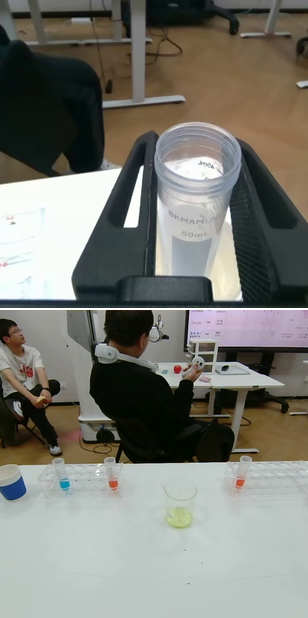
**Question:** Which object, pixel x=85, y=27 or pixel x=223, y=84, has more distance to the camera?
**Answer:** Pixel x=85, y=27.

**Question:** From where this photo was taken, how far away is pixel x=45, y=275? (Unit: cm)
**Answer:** 25 cm.

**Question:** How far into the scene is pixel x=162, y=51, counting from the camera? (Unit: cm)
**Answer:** 228 cm.

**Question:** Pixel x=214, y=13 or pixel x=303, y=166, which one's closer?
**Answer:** Pixel x=303, y=166.

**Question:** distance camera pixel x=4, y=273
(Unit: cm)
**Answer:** 24 cm.

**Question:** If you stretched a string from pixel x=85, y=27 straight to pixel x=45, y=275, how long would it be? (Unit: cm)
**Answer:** 274 cm.

